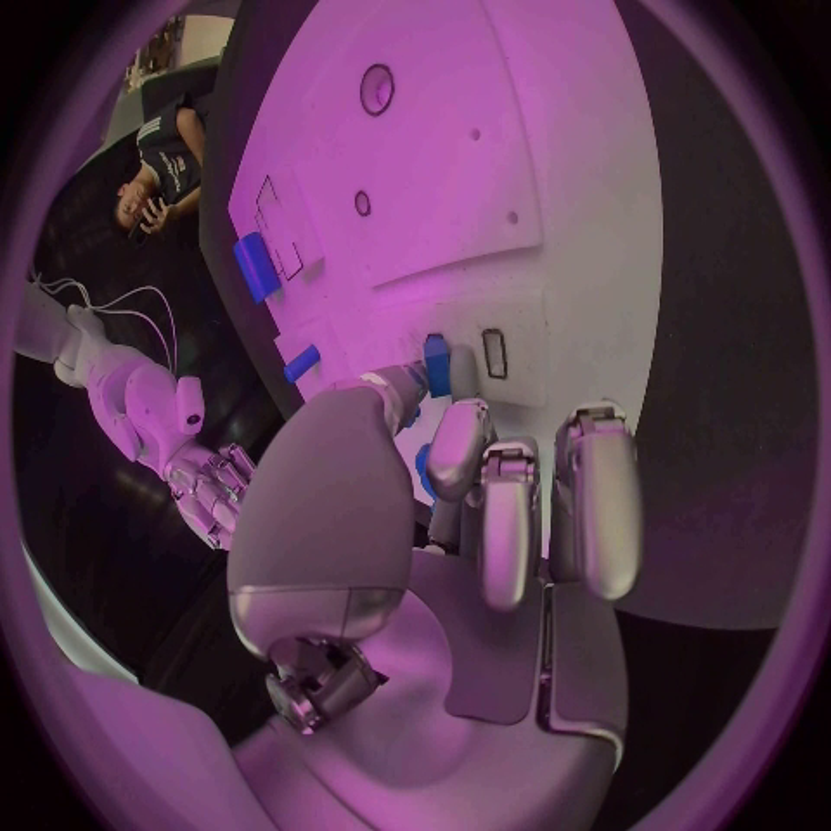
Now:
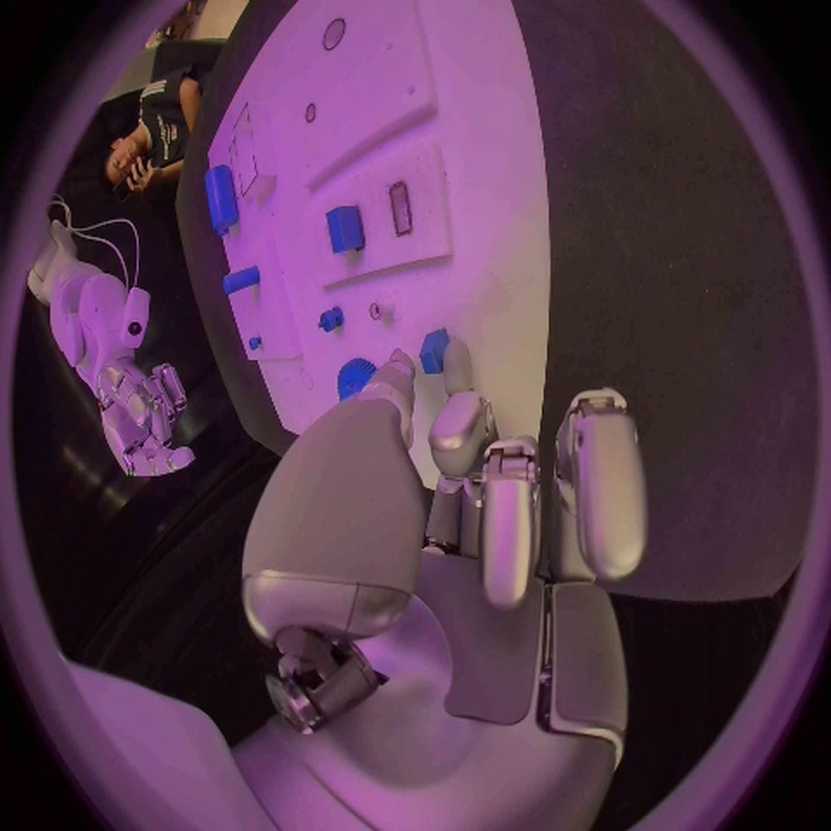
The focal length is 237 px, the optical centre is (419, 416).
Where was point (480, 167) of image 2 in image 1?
[586, 328]
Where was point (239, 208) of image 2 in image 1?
[281, 277]
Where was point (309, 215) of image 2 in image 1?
[376, 317]
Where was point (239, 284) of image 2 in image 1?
[301, 369]
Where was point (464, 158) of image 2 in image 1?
[571, 314]
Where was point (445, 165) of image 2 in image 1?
[548, 315]
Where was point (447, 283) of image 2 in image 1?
[537, 420]
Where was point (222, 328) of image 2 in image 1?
[272, 367]
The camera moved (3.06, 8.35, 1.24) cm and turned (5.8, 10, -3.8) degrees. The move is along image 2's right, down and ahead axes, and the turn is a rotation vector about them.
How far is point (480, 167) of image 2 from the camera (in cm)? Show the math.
Match in image 1: (586, 328)
Lens distortion: too large to triangulate
Estimated depth ≈ 9.2 cm
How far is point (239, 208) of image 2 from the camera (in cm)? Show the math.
Match in image 1: (281, 277)
Lens distortion: too large to triangulate
Estimated depth ≈ 18.5 cm
